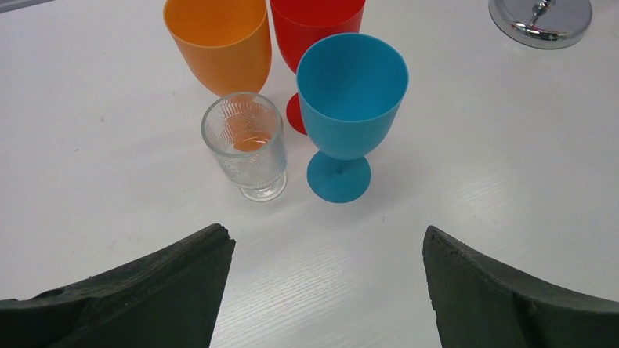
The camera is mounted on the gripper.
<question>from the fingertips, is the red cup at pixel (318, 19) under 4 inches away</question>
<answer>No.</answer>
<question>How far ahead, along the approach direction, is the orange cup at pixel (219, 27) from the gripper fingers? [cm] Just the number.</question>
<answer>23.1</answer>
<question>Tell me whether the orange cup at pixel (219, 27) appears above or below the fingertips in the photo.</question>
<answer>Above.</answer>
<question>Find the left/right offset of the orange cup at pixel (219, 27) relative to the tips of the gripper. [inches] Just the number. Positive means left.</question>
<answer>+4.1</answer>
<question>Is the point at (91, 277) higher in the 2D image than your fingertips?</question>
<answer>No.</answer>
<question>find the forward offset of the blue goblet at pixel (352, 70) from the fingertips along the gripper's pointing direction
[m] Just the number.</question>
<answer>0.182</answer>
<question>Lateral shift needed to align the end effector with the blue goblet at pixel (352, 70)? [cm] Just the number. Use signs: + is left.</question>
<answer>-1.7</answer>
